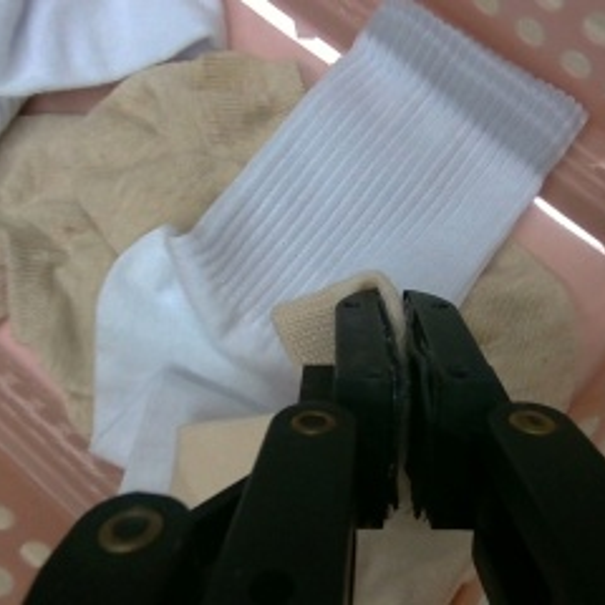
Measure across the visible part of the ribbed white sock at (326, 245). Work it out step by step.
Actual size ≈ 15.7 cm
Edge pixels: (107, 455), (513, 66)
Apparent size = sqrt((513 - 107)^2 + (455 - 66)^2) = 562 px
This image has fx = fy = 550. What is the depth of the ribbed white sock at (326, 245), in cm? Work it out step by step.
Distance = focal length * actual size / apparent size = 550 * 15.7 / 562 = 15.4 cm
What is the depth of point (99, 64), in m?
0.165
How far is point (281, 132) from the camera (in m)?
0.148
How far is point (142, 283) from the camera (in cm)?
14.5
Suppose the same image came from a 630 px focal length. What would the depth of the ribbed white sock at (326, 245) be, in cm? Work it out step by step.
Distance = focal length * actual size / apparent size = 630 * 15.7 / 562 = 17.6 cm
